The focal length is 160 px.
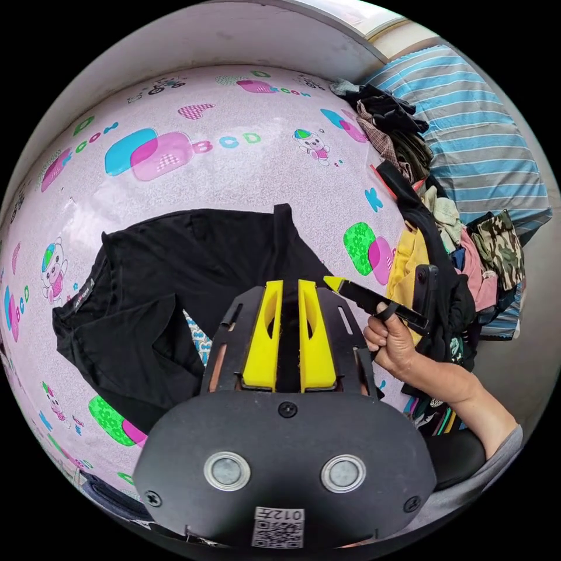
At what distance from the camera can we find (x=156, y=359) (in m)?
0.209

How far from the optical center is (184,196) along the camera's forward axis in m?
0.248

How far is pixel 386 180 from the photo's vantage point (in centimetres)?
49.3

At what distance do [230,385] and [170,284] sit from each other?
0.240 metres

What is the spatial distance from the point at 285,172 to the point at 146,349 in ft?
1.501

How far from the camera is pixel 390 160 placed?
51.3 cm

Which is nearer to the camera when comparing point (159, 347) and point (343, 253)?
point (159, 347)

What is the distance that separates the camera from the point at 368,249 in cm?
42.2

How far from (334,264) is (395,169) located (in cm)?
57.3

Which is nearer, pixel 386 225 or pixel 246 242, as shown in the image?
pixel 246 242

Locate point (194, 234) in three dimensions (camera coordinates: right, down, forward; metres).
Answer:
(-0.147, -0.084, 0.244)

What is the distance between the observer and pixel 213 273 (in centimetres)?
25.6

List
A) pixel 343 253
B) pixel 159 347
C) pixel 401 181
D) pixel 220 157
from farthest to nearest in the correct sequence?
1. pixel 401 181
2. pixel 343 253
3. pixel 220 157
4. pixel 159 347

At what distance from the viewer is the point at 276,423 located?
43 mm

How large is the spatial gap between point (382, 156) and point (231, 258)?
0.807 metres

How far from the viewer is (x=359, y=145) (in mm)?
490

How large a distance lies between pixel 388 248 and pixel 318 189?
305 millimetres

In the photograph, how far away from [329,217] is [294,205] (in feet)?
0.310

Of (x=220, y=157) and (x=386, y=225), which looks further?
(x=386, y=225)

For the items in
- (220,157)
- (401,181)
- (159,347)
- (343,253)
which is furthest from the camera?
(401,181)

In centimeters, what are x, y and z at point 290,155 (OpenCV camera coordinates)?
(1.9, -33.3, 34.6)

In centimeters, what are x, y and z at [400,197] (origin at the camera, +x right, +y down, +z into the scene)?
(47.1, -34.8, 50.5)

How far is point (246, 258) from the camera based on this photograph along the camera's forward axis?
280mm
